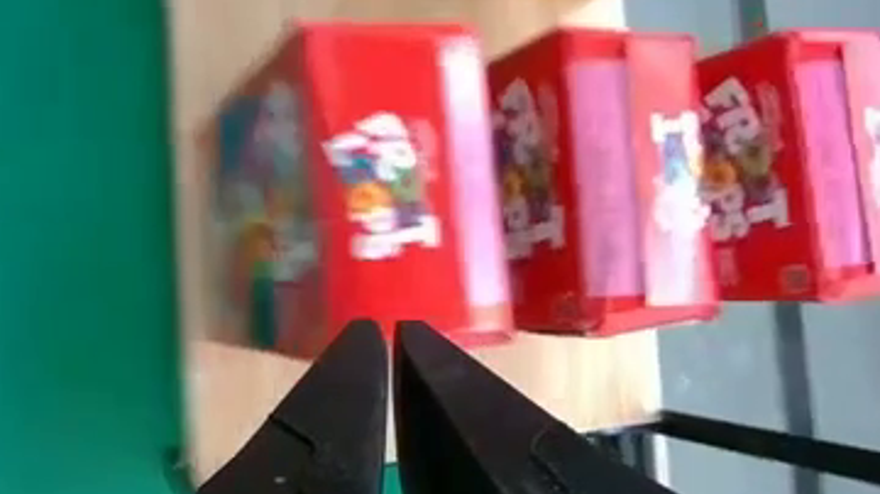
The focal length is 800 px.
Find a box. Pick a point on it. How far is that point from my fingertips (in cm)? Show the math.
Where the fingertips would meet: pixel (404, 359), depth ≈ 10.9 cm
Box: pixel (595, 106), depth ≈ 17.3 cm
Ahead = object depth - fingertip depth = 17.3 - 10.9 = 6.4 cm
Right of the fingertips ≈ 4.8 cm
Down from the fingertips ≈ -4.4 cm
Distance = sqrt(ahead^2 + right^2 + down^2) = sqrt(6.4^2 + 4.8^2 + (-4.4)^2) = 9.1 cm
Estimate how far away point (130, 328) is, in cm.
29.6
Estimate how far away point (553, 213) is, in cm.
17.7
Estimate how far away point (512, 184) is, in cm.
19.1
